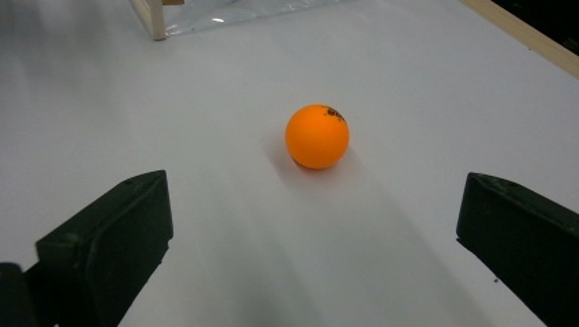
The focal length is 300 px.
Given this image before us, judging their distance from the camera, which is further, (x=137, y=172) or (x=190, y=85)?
(x=190, y=85)

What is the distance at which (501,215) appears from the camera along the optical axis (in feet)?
0.242

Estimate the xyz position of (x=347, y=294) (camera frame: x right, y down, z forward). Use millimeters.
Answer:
(31, 70, 158)

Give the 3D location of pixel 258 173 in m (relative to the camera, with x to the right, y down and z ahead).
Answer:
(-0.019, 0.007, 0.192)

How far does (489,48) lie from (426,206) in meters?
0.222

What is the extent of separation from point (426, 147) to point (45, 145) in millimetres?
258

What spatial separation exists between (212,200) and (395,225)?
113mm

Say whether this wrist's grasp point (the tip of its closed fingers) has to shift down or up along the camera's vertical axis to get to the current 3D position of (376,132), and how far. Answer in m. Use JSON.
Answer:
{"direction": "up", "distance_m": 0.029}

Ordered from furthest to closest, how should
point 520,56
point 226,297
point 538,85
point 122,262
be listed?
1. point 520,56
2. point 538,85
3. point 226,297
4. point 122,262

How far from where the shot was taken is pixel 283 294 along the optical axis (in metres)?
0.154

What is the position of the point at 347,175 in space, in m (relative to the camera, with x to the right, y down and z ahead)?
(0.039, 0.008, 0.199)

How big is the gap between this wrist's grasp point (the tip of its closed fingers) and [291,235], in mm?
70

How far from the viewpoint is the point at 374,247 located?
174 mm

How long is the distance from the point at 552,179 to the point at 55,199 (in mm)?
332

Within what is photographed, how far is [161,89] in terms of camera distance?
0.729 feet

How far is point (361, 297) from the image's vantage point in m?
0.157

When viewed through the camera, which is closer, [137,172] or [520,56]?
[137,172]

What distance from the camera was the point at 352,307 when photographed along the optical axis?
154 millimetres

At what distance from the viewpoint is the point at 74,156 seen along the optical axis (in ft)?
0.600

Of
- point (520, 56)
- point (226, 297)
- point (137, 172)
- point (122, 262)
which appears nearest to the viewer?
point (122, 262)

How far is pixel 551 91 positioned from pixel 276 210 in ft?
0.951

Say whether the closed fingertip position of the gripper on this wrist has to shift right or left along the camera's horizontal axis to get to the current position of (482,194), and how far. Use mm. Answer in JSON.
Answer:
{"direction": "right", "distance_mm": 43}

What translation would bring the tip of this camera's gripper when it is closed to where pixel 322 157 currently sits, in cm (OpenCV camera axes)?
(1.1, -1.0, 6.5)

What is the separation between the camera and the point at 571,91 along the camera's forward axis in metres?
0.281

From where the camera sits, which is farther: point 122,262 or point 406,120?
point 406,120

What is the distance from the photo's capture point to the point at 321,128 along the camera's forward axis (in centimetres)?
17.2
